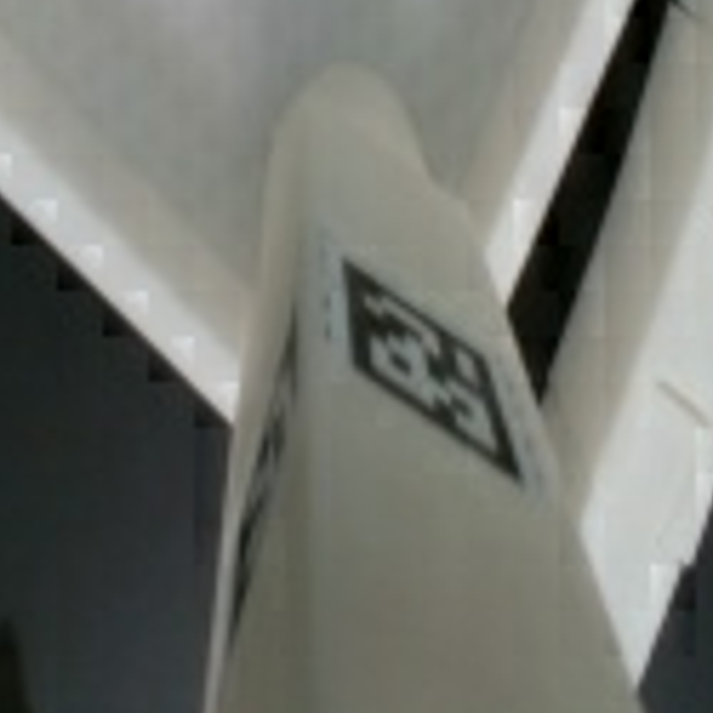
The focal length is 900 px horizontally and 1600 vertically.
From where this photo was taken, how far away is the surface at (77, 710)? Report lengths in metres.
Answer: 0.212 m
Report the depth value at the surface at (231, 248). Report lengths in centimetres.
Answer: 18.9 cm
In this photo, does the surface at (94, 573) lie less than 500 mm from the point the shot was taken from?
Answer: yes
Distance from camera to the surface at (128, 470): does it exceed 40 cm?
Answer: no
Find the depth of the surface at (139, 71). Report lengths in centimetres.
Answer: 18.1 cm
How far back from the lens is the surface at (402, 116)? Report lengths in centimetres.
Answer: 18.3 cm
